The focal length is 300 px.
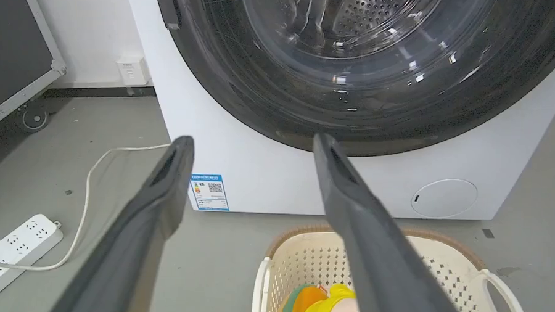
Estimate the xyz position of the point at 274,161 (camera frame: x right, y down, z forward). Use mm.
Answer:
(-7, 10, 539)

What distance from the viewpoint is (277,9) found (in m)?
0.392

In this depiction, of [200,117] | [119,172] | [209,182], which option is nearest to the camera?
[200,117]

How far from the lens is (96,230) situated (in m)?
0.672

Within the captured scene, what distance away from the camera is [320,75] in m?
0.444

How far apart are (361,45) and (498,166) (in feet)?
1.028

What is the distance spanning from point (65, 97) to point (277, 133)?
45.66 inches

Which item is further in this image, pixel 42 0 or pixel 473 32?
pixel 42 0

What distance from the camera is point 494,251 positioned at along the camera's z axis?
595mm

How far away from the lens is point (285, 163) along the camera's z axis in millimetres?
539

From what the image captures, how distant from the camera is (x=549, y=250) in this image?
0.588 metres

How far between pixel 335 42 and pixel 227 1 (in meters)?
0.165

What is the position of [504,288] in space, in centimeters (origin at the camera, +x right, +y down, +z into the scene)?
(26.6, 15.6, 37.1)

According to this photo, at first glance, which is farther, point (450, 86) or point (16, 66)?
point (16, 66)

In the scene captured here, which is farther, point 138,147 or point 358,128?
point 138,147

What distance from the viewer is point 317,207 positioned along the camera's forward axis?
613 millimetres

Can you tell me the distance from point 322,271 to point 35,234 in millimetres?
619

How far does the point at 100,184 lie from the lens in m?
0.785

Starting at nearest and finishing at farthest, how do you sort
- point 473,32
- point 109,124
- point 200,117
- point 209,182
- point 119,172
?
point 473,32 < point 200,117 < point 209,182 < point 119,172 < point 109,124

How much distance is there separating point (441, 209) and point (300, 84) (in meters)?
0.388

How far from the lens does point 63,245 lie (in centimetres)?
65.0

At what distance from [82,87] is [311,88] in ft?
3.550

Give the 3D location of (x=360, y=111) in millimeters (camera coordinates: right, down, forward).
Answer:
(113, -62, 416)
